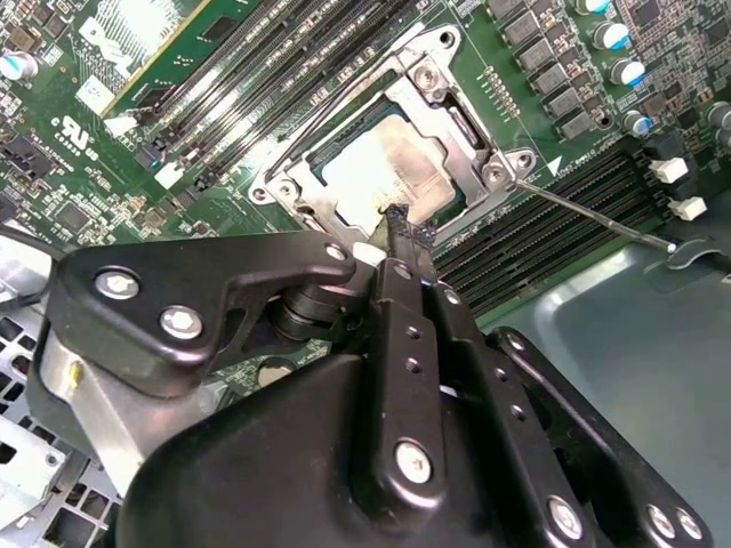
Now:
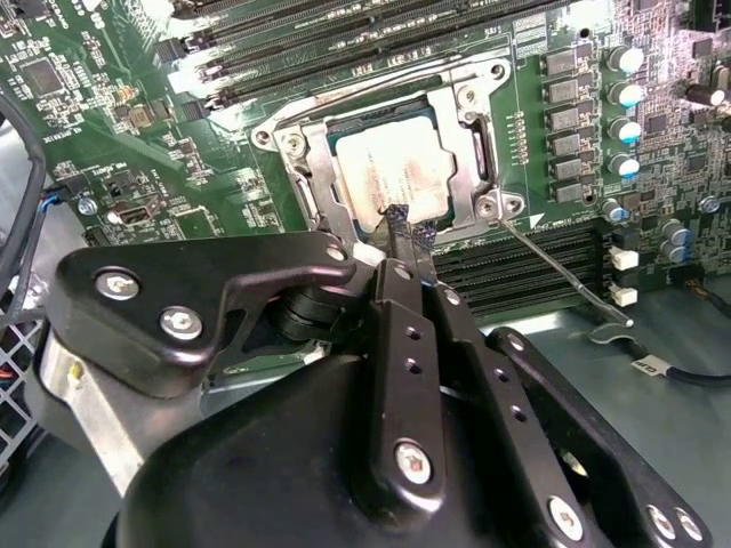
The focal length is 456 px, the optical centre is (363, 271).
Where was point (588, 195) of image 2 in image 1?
[602, 118]
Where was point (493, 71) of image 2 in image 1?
[443, 40]
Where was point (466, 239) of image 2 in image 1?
[490, 212]
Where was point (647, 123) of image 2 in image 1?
[635, 17]
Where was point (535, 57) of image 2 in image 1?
[479, 8]
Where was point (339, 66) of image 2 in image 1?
[296, 103]
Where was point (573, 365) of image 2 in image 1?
[657, 302]
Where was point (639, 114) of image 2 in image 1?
[621, 12]
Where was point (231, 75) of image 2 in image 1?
[209, 152]
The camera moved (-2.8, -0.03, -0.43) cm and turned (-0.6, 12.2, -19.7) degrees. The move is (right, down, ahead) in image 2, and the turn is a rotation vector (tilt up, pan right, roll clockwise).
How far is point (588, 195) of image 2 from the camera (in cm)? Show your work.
Same point in image 1: (602, 118)
Lens distortion: small
Corrected for the turn = (602, 118) rotated by (0.6, -12.2, 19.7) degrees = (525, 193)
Parallax in x = 525 - 588 = -63 px
Pixels from centre = 525 - 363 = 162 px
Depth = (focal length * move right - pixels from centre * move ahead) / parallax = (456 * (-2.8) - 162 * (-0.43)) / (-63) = (-1276.8 - (-69.66)) / (-63) = -1207.14 / (-63) = 19.2 cm
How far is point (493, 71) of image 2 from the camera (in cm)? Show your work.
Same point in image 1: (443, 40)
Lens distortion: small
Corrected for the turn = (443, 40) rotated by (0.6, -12.2, 19.7) degrees = (419, 65)
Parallax in x = 419 - 493 = -74 px
Pixels from centre = 419 - 363 = 56 px
Depth = (focal length * move right - pixels from centre * move ahead) / parallax = (456 * (-2.8) - 56 * (-0.43)) / (-74) = (-1276.8 - (-24.08)) / (-74) = -1252.72 / (-74) = 16.9 cm
